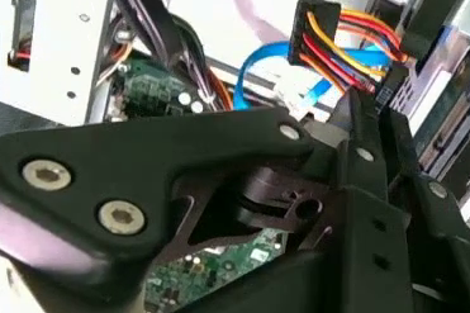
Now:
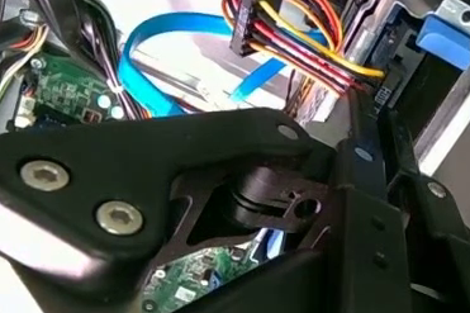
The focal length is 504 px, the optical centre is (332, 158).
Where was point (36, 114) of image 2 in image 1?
[125, 111]
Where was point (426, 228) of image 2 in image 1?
on the gripper
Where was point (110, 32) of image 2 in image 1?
[198, 48]
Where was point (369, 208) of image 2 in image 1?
on the gripper
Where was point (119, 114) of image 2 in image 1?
[199, 109]
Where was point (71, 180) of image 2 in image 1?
on the gripper
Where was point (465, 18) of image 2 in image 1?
out of view
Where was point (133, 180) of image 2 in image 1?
on the gripper
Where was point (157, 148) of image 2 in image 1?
on the gripper
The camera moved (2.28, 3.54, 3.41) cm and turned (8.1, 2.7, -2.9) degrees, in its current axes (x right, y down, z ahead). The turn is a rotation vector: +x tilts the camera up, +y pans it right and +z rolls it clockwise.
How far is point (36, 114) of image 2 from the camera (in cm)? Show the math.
In image 1: (125, 111)
Lens distortion: small
Without the rotation = (125, 111) rotated by (-8.1, -2.7, 2.9) degrees = (99, 171)
Parallax in x = 99 − 36 = 63 px
Pixels from centre = 99 − 332 = -233 px
Depth = (focal length × move right − pixels from centre × move ahead) ÷ parallax = (504 × 2.28 − (-233) × 3.41) ÷ 63 = (1149.12 − (-794.53)) ÷ 63 = 1943.65 ÷ 63 = 30.9 cm
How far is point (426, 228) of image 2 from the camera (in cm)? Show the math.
In image 1: it moves with the camera, so can't triangulate
Depth ≈ 11.3 cm
